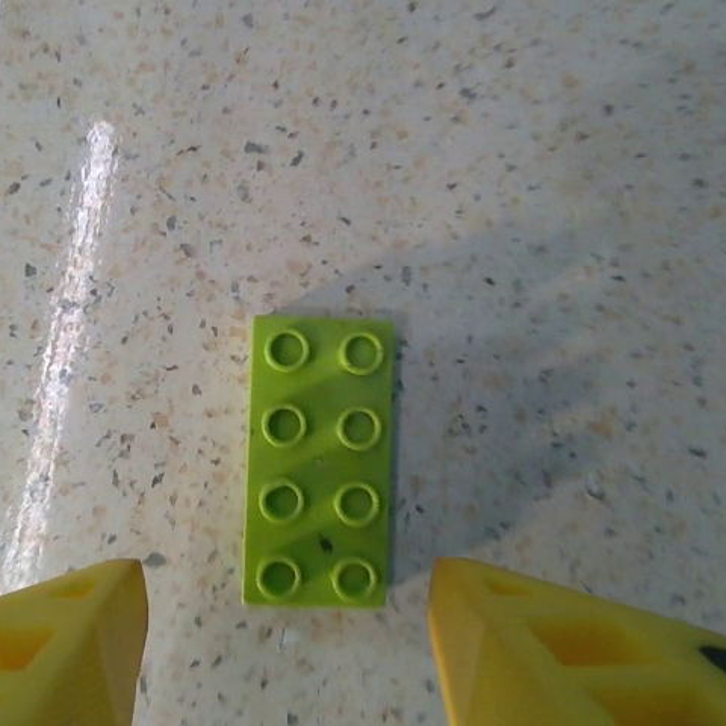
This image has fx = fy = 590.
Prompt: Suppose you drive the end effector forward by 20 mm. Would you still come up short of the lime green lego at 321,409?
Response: Yes

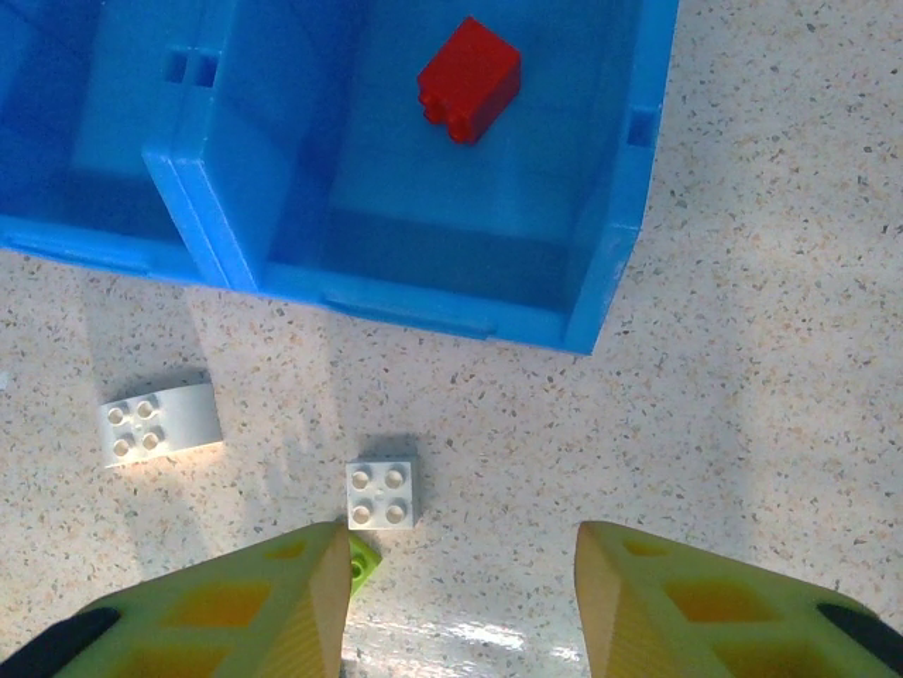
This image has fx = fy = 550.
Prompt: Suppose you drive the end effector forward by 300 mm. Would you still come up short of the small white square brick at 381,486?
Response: No

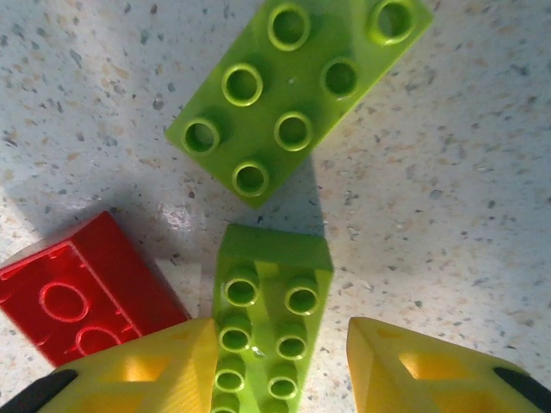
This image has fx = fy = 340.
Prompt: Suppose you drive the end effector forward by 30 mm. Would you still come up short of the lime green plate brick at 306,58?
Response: No

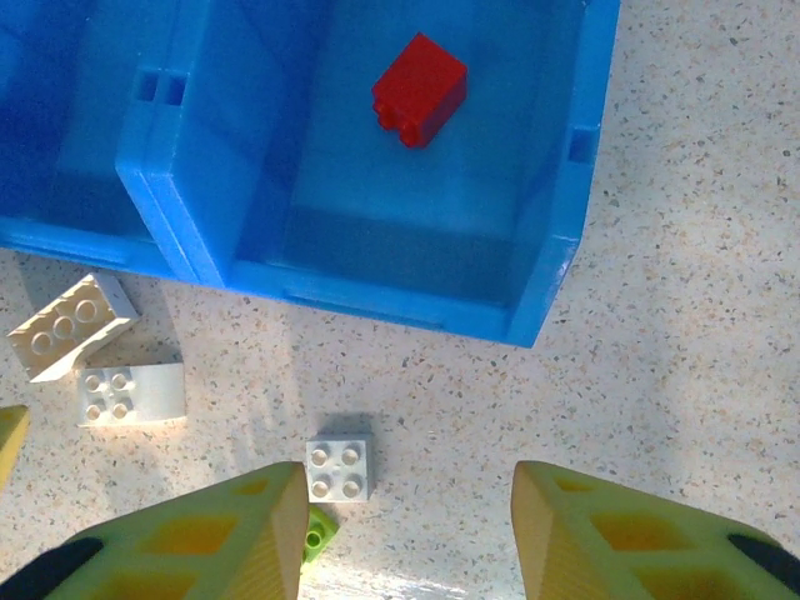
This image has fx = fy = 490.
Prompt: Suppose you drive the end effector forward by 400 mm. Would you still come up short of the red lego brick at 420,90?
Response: No

